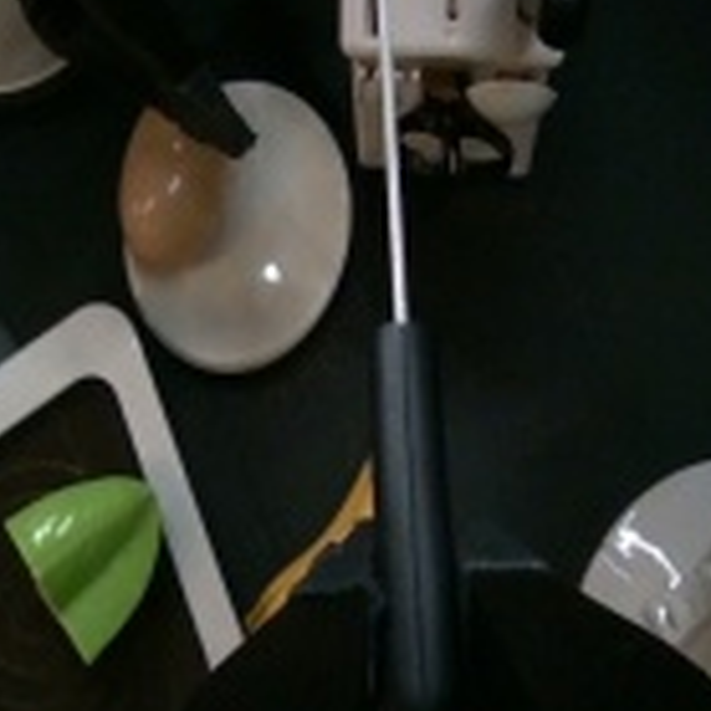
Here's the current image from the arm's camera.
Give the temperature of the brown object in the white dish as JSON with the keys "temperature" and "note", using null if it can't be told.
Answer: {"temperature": null, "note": "The photo can't show how warm or cold the object is."}
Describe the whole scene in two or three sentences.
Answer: A dark surface holds a white oval dish with a brown, egg-like object in it, a white-rimmed container with a shiny green object, and part of another pale, shiny dish at the right edge. A dark handle with a thin, pale metal length extending from it runs up the middle of the view. A white object with openings sits at the top.
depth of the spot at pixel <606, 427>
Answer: About 12.8 inches.
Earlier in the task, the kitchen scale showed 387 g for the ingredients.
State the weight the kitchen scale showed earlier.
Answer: 387 g
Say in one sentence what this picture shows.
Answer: It shows a close view from a robot's wrist or hand-held gripper of dishes and other items on a dark surface, with a dark-handled tool in the middle.
